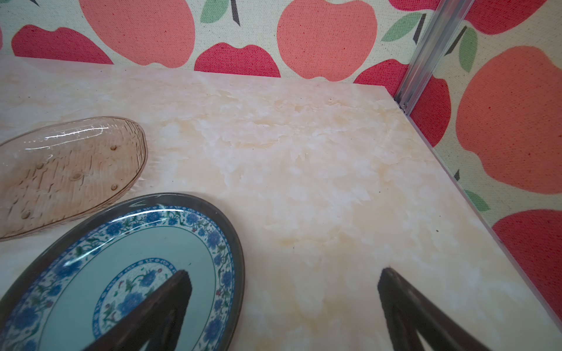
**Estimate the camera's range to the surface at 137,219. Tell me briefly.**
Measured from the camera, the surface at 137,219 is 17.6 cm away.

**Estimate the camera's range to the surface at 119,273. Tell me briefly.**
Measured from the camera, the surface at 119,273 is 15.3 cm away.

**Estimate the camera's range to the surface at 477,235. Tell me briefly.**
Measured from the camera, the surface at 477,235 is 20.5 cm away.

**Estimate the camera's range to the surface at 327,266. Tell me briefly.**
Measured from the camera, the surface at 327,266 is 17.2 cm away.

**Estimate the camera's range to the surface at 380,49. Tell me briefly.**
Measured from the camera, the surface at 380,49 is 38.8 cm away.

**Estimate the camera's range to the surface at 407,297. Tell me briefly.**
Measured from the camera, the surface at 407,297 is 7.4 cm away.

